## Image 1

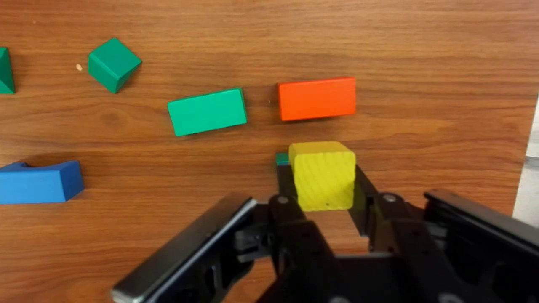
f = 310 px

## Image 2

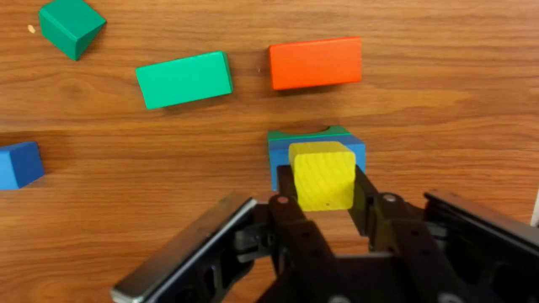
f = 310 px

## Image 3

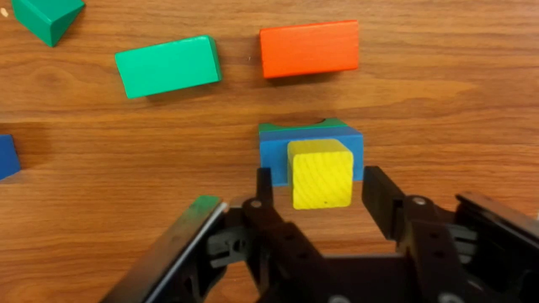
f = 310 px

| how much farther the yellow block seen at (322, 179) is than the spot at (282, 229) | 0.055 m. |
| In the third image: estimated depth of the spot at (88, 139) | 0.234 m. |
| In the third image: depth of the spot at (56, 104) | 0.226 m. |
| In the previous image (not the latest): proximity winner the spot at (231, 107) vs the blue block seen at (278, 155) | The blue block seen at (278, 155). |
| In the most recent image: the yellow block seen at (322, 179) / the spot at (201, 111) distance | 0.117 m. |
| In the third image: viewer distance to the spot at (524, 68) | 0.227 m. |
